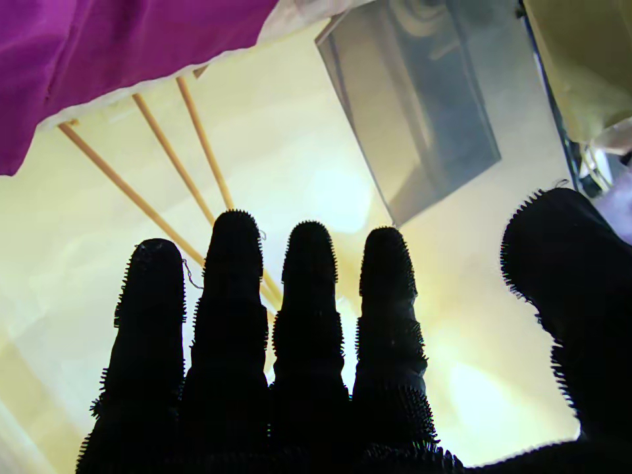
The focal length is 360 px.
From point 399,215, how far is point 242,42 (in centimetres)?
42.1

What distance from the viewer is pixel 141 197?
49.5 cm

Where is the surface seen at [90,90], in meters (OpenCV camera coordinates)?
(-0.225, -0.146, 0.352)

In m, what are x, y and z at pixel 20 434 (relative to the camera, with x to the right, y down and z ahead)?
(-0.320, 0.213, 0.372)

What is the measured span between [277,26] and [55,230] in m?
0.393

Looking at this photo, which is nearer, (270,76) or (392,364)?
(392,364)

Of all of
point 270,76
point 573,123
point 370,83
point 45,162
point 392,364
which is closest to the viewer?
point 392,364

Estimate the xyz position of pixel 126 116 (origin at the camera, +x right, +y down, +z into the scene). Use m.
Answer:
(-0.255, -0.162, 0.478)

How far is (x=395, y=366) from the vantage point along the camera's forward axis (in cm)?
8.9

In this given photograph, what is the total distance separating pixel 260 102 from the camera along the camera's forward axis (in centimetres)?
56.4

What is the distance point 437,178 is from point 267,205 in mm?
384

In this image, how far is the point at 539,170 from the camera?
922 millimetres

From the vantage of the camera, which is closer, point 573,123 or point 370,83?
point 573,123

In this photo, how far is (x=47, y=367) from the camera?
1.332 feet

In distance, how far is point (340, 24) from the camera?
0.615m

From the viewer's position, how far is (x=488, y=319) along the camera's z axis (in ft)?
2.745

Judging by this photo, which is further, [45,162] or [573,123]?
[45,162]

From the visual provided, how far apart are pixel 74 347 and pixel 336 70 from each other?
0.571 m

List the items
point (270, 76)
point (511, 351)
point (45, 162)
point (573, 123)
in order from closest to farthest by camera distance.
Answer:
point (573, 123) < point (45, 162) < point (270, 76) < point (511, 351)

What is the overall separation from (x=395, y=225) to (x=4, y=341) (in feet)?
2.042

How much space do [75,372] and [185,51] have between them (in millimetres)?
394

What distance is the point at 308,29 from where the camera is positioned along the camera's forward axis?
1.923ft

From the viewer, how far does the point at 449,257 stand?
783 millimetres
